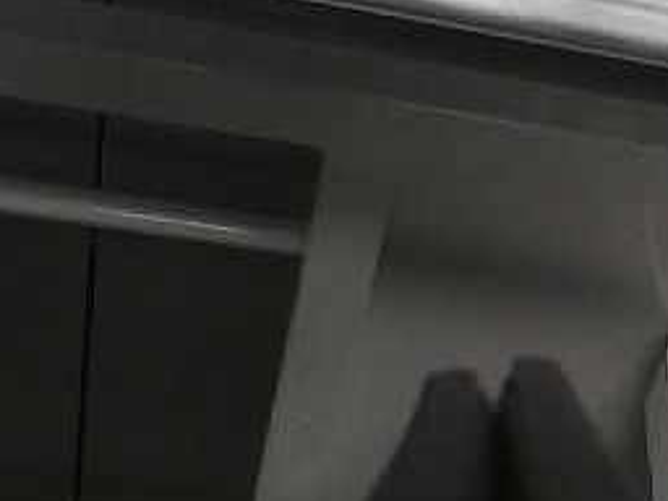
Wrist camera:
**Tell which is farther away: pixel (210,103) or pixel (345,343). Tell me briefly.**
The more distant is pixel (345,343).

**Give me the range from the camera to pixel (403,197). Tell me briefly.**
0.344 m.

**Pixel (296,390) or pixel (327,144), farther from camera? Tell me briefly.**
Pixel (296,390), it's more distant.

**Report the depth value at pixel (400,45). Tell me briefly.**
Estimated at 0.274 m.

